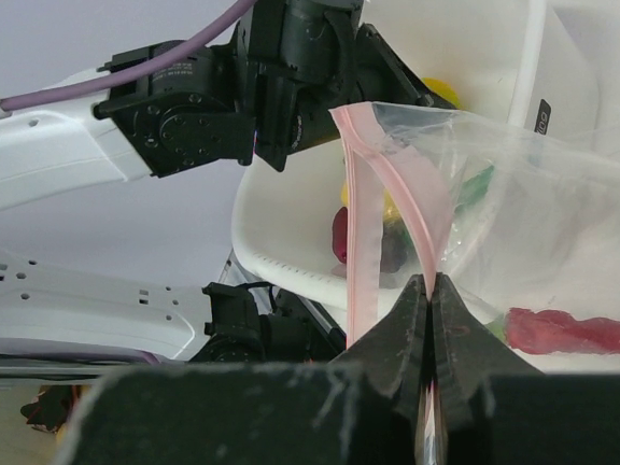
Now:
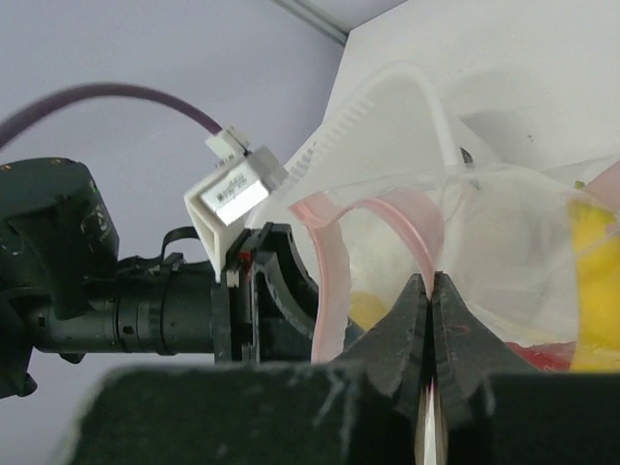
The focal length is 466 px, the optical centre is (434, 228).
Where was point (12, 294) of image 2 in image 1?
moved
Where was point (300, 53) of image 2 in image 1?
out of view
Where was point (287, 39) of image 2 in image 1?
out of view
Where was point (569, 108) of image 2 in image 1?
out of view
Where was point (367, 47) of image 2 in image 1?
out of view
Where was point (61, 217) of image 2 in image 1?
moved
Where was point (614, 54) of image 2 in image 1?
out of view
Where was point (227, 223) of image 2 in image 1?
moved
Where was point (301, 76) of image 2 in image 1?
out of view
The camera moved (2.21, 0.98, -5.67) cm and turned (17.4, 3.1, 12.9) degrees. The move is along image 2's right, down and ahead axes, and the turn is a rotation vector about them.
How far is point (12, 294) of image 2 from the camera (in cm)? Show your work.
Same point in image 1: it moved, so can't triangulate
Depth by eye ≈ 24.8 cm
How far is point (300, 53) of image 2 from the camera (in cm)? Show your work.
Same point in image 1: out of view, so can't triangulate
Depth by eye ≈ 87.6 cm
